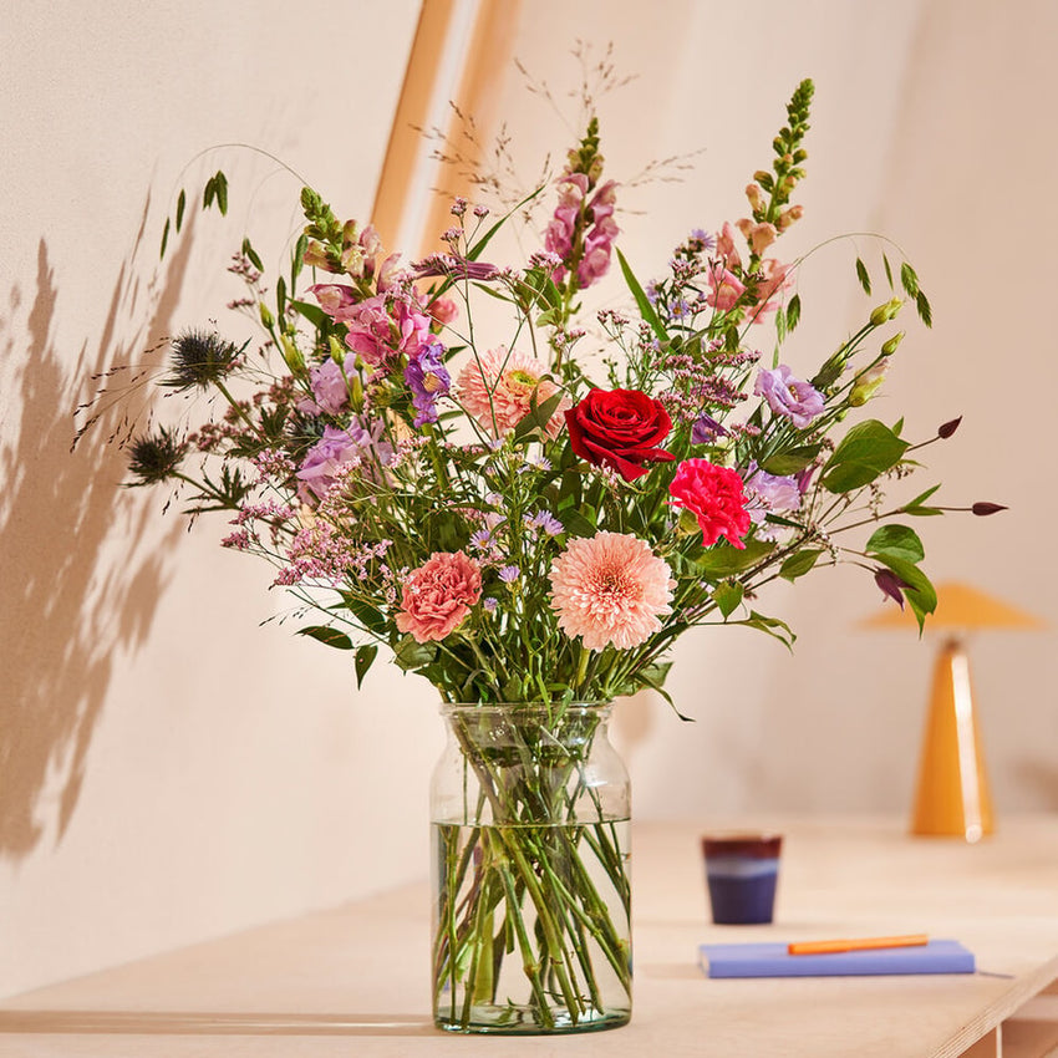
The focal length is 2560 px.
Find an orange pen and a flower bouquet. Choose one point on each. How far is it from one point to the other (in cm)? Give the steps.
Orange pen: at (855, 944), depth ~ 213.0 cm
Flower bouquet: at (545, 522), depth ~ 178.1 cm
Offset in the image plane ~ 43.7 cm
Depth offset = 213.0 - 178.1 = 34.9 cm
Total distance = sqrt(offset in the image plane**2 + depth offset**2) = sqrt(43.7**2 + 34.9**2) = 55.9 cm
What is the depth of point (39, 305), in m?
1.89
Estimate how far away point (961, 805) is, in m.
3.31
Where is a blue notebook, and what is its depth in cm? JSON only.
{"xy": [830, 961], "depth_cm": 209.6}
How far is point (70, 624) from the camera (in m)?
2.02
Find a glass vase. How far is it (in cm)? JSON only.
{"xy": [530, 871], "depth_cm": 182.7}
